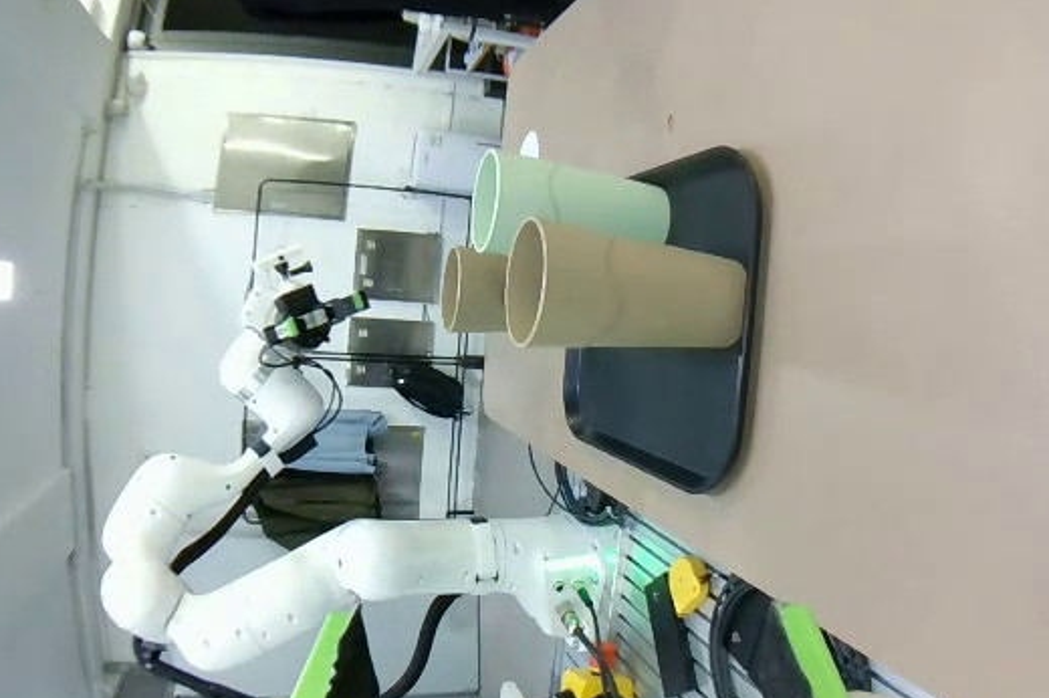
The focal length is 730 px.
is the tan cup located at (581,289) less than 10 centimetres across yep
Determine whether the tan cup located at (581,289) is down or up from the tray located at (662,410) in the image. up
